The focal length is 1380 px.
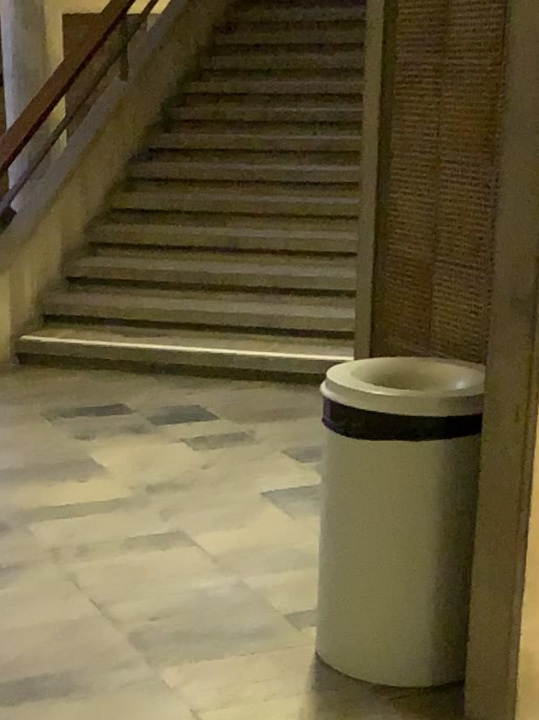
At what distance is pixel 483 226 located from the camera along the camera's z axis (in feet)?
11.9

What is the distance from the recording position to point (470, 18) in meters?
3.61

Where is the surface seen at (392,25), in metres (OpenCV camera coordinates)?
(0.32, -0.87, 3.75)

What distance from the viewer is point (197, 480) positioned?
16.1 feet

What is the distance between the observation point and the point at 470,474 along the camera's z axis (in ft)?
10.3

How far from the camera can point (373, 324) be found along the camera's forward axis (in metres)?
3.91

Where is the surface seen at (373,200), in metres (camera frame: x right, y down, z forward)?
(0.28, -0.43, 3.86)

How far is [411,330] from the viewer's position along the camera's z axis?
3834 millimetres

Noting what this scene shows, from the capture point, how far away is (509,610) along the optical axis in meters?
2.93

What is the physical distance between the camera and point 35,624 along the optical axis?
3.63 metres

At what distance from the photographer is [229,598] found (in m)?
3.86

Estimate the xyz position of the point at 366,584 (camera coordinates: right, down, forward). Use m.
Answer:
(0.23, 0.53, 3.26)
